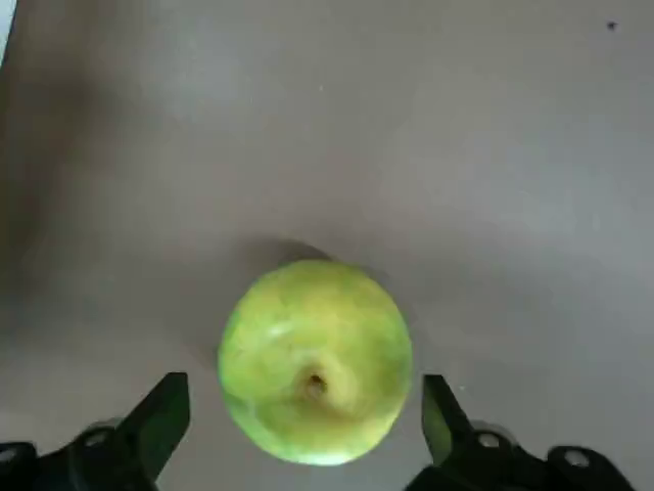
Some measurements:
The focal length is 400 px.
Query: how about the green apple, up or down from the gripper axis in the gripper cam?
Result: up
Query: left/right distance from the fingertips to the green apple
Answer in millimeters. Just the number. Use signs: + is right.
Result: 3
